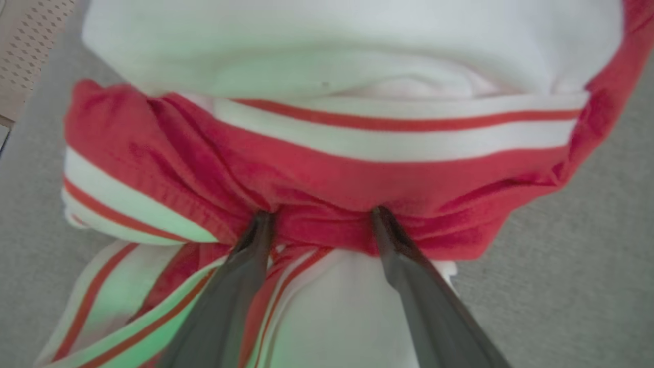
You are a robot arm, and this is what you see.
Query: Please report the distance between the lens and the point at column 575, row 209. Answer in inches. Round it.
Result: 5 in.
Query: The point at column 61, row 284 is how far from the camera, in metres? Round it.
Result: 0.11 m.
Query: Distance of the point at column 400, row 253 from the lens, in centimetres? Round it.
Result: 8 cm.
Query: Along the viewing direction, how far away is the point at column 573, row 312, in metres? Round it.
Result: 0.12 m.
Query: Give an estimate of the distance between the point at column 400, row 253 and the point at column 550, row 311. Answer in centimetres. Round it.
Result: 10 cm.
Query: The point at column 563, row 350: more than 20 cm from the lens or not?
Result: No.
